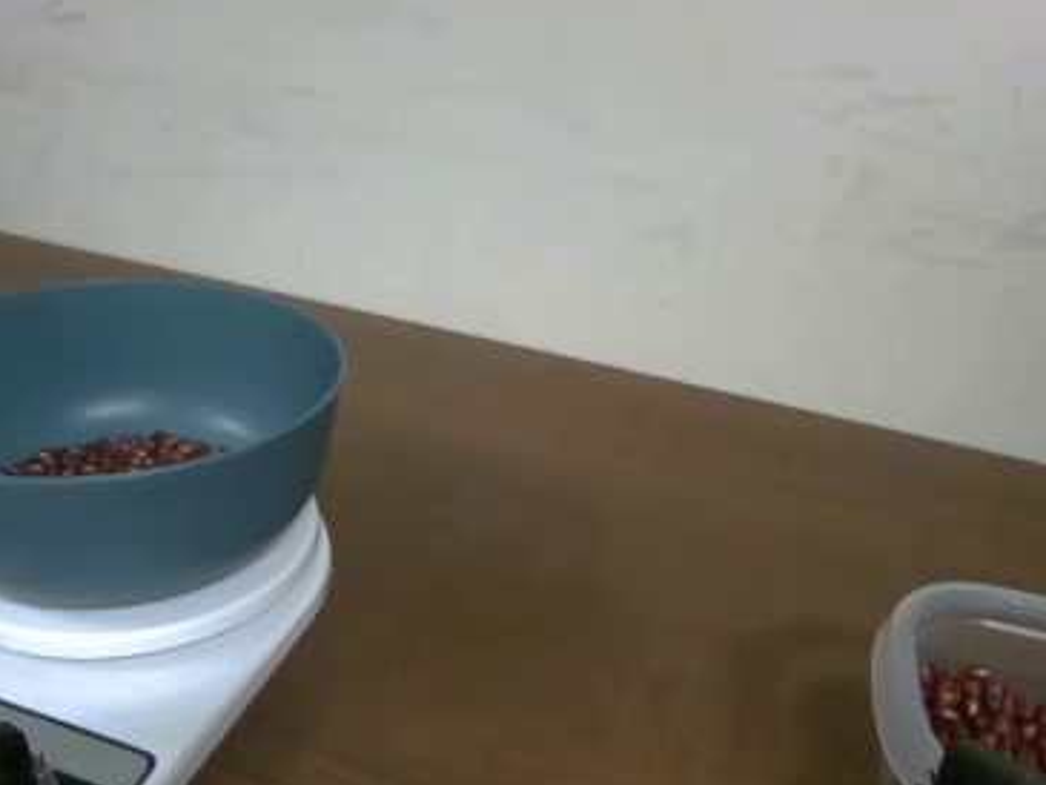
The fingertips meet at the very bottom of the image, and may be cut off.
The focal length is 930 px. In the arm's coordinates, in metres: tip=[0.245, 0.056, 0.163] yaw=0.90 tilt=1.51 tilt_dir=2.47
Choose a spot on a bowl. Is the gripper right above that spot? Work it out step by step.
Bowl: pixel (70, 365)
Spot straight below the gripper: below the picture
Offset right in the picture ~ -0.175 m
Offset up in the picture ~ 0.296 m
Picture right, in the arm's axes = (cos(yaw), sin(yaw)) = (cos(0.90), sin(0.90)) = (0.622, 0.783)
Picture up, in the arm's axes = (-sin(yaw), cos(yaw)) = (-0.783, 0.622)
Move = offset right * picture right + offset up * picture up = -0.175 * (0.622, 0.783) + 0.296 * (-0.783, 0.622) = (-0.341, 0.047) m
Target = tip + move = (0.245, 0.056) + (-0.341, 0.047) = (-0.096, 0.103) m
Length of the move = sqrt((-0.341)**2 + 0.047**2) = 0.344 m
Lined up (within 0.02 m)? 0.344 >= 0.02, so no
